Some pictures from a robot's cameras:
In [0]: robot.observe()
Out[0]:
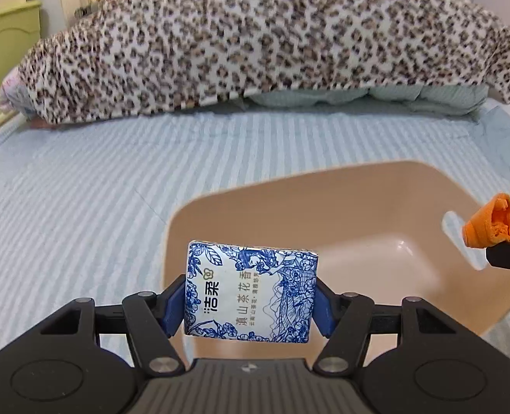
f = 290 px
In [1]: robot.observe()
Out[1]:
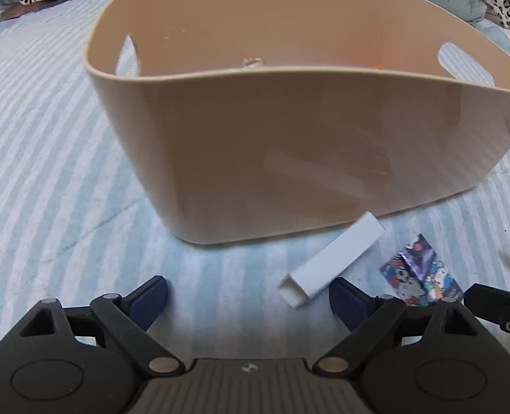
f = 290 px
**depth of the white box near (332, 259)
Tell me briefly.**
The white box near (332, 259) sits 0.138 m from the camera.

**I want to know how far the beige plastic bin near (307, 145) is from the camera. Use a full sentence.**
From the lens, the beige plastic bin near (307, 145) is about 0.099 m away.

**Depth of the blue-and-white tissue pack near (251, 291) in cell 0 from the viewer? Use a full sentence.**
Along the camera's viewing axis, the blue-and-white tissue pack near (251, 291) in cell 0 is 0.121 m out.

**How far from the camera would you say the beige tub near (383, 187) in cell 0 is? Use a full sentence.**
In camera coordinates, the beige tub near (383, 187) in cell 0 has a depth of 0.310 m.

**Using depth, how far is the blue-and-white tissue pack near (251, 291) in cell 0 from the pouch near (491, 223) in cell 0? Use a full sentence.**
The blue-and-white tissue pack near (251, 291) in cell 0 and the pouch near (491, 223) in cell 0 sit about 0.168 m from each other.

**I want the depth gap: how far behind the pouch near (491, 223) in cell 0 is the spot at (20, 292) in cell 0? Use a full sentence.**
The spot at (20, 292) in cell 0 is more remote from the camera than the pouch near (491, 223) in cell 0 by 0.138 m.

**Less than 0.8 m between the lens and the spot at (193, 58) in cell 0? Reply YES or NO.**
YES.

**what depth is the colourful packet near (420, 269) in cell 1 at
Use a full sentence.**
Looking through the camera, the colourful packet near (420, 269) in cell 1 is about 0.140 m away.

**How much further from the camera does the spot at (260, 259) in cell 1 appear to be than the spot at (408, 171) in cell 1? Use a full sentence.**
Behind the spot at (408, 171) in cell 1, at a greater camera distance, sits the spot at (260, 259) in cell 1, by 0.031 m.

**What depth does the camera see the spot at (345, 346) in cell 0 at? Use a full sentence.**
In camera coordinates, the spot at (345, 346) in cell 0 has a depth of 0.067 m.

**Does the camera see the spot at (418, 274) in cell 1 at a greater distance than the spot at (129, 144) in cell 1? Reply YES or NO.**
YES.

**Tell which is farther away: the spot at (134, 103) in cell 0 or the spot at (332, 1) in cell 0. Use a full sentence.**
Comparing how far the spot at (134, 103) in cell 0 and the spot at (332, 1) in cell 0 are from the camera, the farther is the spot at (134, 103) in cell 0.

